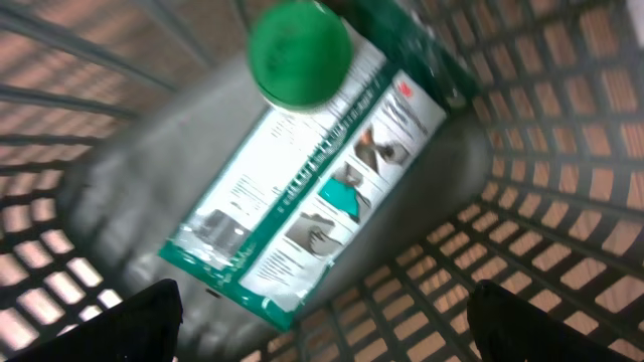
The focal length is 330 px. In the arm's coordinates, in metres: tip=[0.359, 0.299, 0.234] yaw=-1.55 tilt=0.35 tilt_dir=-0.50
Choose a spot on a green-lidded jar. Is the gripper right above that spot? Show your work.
Green-lidded jar: pixel (300, 50)
Spot straight below the gripper: (282, 185)
Gap right in the image ≈ 0.007 m
Gap up in the image ≈ 0.097 m
Image right, in the arm's axes = (cos(yaw), sin(yaw)) = (cos(-1.55), sin(-1.55)) = (0.021, -1.000)
Image up, in the arm's axes = (-sin(yaw), cos(yaw)) = (1.000, 0.021)
Move = gap right × image right + gap up × image up = 0.007 × (0.021, -1.000) + 0.097 × (1.000, 0.021) = (0.097, -0.005) m
Target = tip + move = (0.359, 0.299) + (0.097, -0.005) = (0.456, 0.294) m
Length of the move = √(0.097² + (-0.005)²) = 0.097 m
Lined up (within 0.02 m)? 0.097 ≥ 0.02, so no
